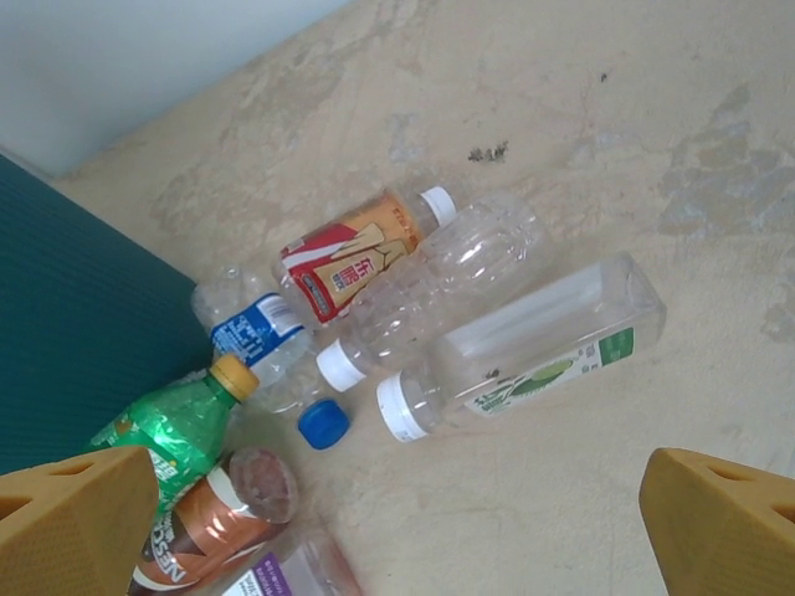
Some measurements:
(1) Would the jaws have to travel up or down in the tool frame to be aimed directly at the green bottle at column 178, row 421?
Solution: Down
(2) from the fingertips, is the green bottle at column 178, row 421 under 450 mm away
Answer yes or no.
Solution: Yes
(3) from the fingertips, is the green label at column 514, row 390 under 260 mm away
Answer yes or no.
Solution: Yes
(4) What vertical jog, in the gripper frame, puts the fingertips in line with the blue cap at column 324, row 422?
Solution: 144 mm down
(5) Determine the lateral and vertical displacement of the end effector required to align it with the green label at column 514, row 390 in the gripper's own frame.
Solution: 64 mm to the right, 96 mm down
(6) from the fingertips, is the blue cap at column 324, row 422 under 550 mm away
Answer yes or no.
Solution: Yes
